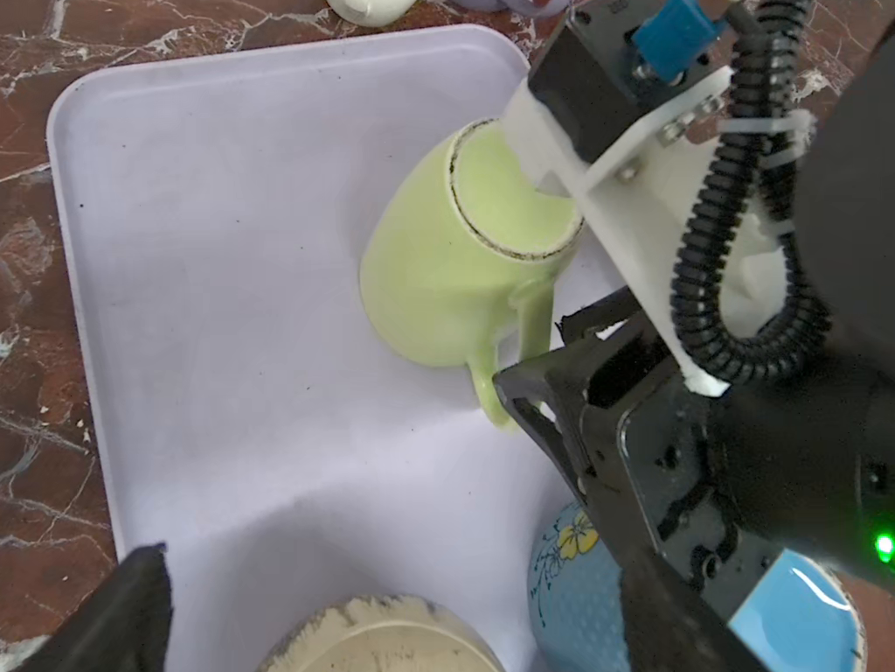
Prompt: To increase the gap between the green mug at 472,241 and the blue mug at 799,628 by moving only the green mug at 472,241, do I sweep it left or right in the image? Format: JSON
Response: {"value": "left"}

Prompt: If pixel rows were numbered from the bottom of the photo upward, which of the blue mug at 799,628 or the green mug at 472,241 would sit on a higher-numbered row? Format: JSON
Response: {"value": "the green mug"}

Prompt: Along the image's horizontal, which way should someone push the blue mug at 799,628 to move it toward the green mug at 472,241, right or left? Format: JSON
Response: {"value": "left"}

